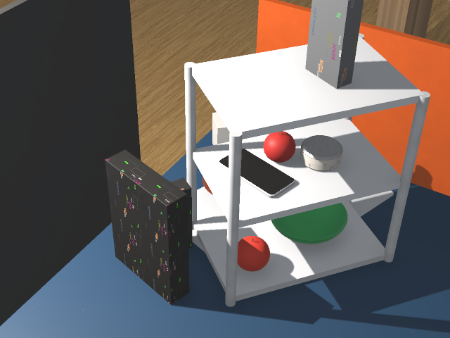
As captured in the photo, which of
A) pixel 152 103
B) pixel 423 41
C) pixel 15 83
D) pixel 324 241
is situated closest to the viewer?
pixel 324 241

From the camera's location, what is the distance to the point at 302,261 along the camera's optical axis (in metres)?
1.52

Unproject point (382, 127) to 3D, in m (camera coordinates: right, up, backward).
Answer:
(0.432, 0.115, -1.960)

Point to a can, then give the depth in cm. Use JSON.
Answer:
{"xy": [321, 153], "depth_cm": 142.9}

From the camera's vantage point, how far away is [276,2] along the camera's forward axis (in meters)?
1.93

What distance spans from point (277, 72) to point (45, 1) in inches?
24.93

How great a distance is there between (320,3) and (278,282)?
571 mm

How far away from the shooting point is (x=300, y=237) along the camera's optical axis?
1.57 metres

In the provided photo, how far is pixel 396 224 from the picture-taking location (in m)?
1.48

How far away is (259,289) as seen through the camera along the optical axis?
1.46 meters

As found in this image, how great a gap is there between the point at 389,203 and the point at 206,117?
1.89m

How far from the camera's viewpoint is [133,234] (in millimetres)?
1431

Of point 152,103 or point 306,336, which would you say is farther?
point 152,103

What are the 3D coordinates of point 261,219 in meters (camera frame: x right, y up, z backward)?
(0.068, -0.094, -1.334)

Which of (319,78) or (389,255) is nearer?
(319,78)

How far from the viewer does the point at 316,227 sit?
1600 millimetres

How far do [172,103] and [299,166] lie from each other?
2202 millimetres

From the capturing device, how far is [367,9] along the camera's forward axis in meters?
4.48
